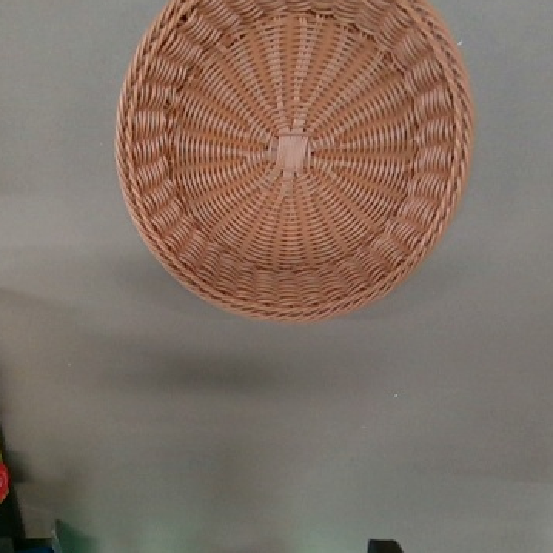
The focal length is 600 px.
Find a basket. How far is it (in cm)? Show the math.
Pixel: (294, 119)
Opposite edges: (116, 150), (470, 150)
Size in the image = 470 - 116 = 354 px
Actual size: about 29.1 cm
Distance from the camera = focal length * actual size / size in the image = 600 * 29.1 / 354 = 49.3 cm
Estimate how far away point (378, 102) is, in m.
0.510
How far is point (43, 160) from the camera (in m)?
0.566
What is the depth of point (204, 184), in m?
0.549
